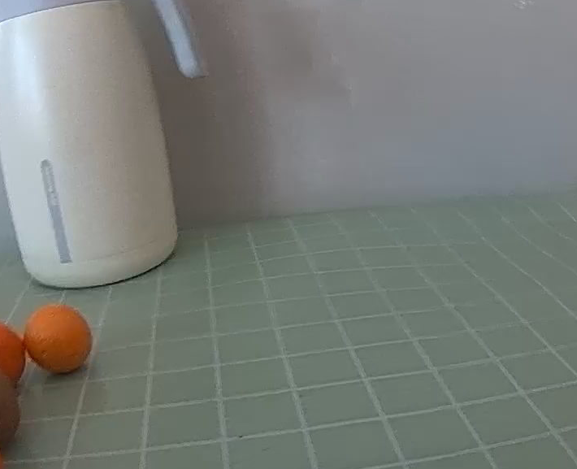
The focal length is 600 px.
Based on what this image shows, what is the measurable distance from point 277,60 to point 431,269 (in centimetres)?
23.5

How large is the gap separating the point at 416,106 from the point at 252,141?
15.7cm

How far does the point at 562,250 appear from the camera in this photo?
1.444ft

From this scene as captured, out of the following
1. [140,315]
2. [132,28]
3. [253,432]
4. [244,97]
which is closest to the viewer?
[253,432]

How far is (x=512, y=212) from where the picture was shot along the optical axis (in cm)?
53.4

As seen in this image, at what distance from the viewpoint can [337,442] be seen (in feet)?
0.821

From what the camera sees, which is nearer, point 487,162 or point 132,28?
point 132,28

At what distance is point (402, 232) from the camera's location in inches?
19.21

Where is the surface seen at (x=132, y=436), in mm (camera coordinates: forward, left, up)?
(262, 72, -92)

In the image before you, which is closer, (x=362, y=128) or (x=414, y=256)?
(x=414, y=256)

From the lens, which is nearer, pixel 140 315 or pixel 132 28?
pixel 140 315

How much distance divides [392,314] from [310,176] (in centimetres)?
22.8

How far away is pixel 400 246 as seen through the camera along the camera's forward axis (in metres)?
0.461

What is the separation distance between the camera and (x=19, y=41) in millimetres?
386

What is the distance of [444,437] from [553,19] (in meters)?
0.473

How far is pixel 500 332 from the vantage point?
33.1cm

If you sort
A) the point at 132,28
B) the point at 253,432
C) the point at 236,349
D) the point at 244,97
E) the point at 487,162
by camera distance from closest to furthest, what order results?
the point at 253,432, the point at 236,349, the point at 132,28, the point at 244,97, the point at 487,162

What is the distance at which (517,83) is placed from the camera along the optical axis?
0.558 meters

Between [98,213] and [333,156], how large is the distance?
0.233 metres

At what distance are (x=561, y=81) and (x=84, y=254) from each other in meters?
0.480

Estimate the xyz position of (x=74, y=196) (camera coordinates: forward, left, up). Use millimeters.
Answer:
(406, 148, 30)

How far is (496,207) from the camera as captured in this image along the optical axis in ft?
1.788

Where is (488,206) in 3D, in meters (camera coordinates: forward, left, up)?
(0.548, -0.187, 0.031)
